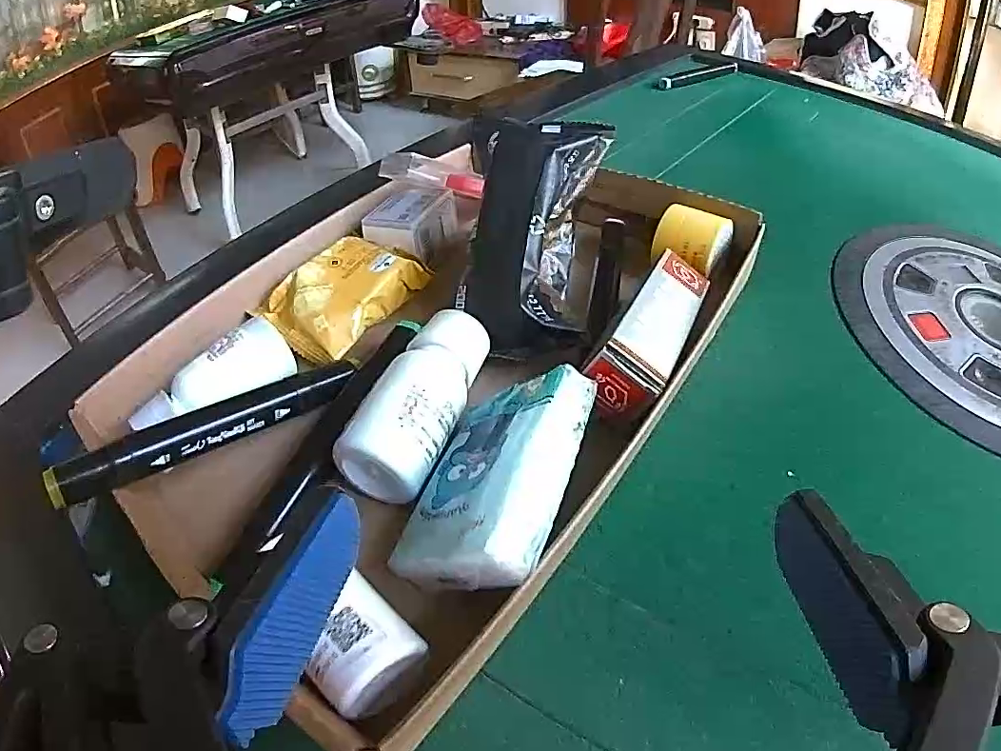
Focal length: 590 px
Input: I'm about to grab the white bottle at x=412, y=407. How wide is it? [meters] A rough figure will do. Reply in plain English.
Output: To grasp the white bottle at x=412, y=407, the gripper must open about 0.03 meters.
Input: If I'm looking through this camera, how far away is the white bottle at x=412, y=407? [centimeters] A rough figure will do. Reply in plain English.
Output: The z-distance from the camera to the white bottle at x=412, y=407 is 20 centimeters.
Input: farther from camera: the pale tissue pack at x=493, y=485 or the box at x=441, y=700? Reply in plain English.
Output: Of the two, the pale tissue pack at x=493, y=485 and the box at x=441, y=700, the farther is the pale tissue pack.
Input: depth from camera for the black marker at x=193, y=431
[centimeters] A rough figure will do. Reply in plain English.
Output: Looking through the camera, the black marker at x=193, y=431 is about 18 centimeters away.
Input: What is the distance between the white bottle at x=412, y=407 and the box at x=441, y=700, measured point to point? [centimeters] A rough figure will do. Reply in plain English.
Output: Straight-line distance, the white bottle at x=412, y=407 to the box at x=441, y=700: 10 centimeters.
